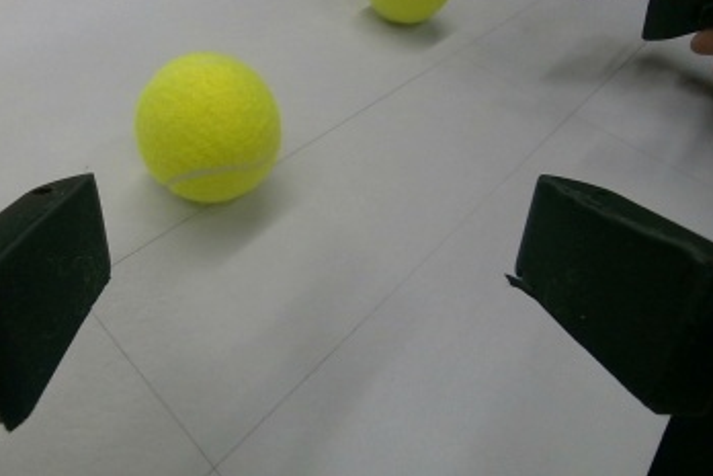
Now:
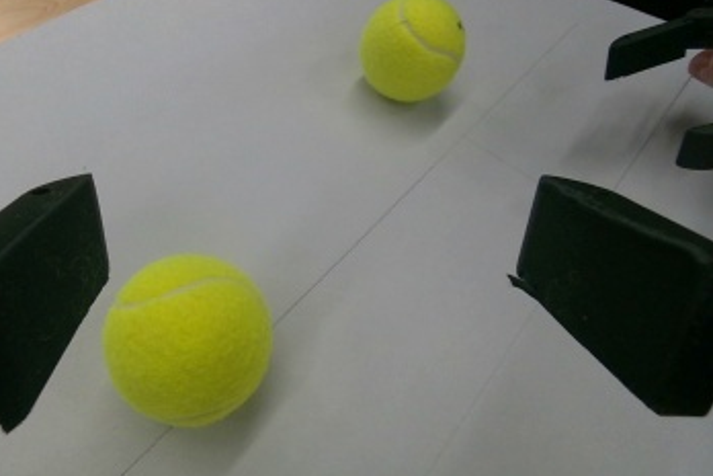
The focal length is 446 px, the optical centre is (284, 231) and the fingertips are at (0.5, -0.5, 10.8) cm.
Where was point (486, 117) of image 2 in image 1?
[477, 42]
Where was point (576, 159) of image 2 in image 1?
[556, 77]
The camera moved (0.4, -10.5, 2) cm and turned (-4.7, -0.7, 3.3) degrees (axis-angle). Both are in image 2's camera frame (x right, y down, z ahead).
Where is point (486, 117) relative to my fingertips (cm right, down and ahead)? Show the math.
Same point in image 1: (477, 42)
Lens distortion: small
With the camera's turn undone = (477, 42) rotated by (4.7, 0.7, -3.3) degrees = (479, -16)
Parallax in y = -16 - 117 = -133 px
Pixels from centre = -16 - 231 = -247 px
Depth = (focal length * move down - pixels from centre * move ahead) / parallax = (446 * (-10.5) - (-247) * 2) / (-133) = (-4683 - (-494)) / (-133) = -4189 / (-133) = 31.5 cm
Right of the camera = (x - centre x) * depth / focal length = (486 - 284) * 31.5 / 446 = 14.3 cm
Down from the camera = (y - centre y) * depth / focal length = (117 - 231) * 31.5 / 446 = -8.1 cm
From the fingertips = (right, down, depth) - fingertips = (14.3, -8.1, 31.5) - (0.5, -0.5, 10.8) = (13.8, -7.6, 20.7) cm
Would the fingertips close on that exact spot? no
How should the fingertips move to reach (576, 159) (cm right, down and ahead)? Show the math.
Same point in image 1: (556, 77)
Lens distortion: small
With the camera's turn undone = (556, 77) rotated by (4.7, 0.7, -3.3) degrees = (562, 17)
Parallax in y = 17 - 159 = -142 px
Pixels from centre = 17 - 231 = -214 px
Depth = (focal length * move down - pixels from centre * move ahead) / parallax = (446 * (-10.5) - (-214) * 2) / (-142) = (-4683 - (-428)) / (-142) = -4255 / (-142) = 30.0 cm
Right of the camera: about 19.9 cm
Down from the camera: about -4.9 cm
From the fingertips = (right, down, depth) - fingertips = (19.9, -4.9, 30.0) - (0.5, -0.5, 10.8) = (19.4, -4.4, 19.2) cm
Would the fingertips close on that exact spot? no
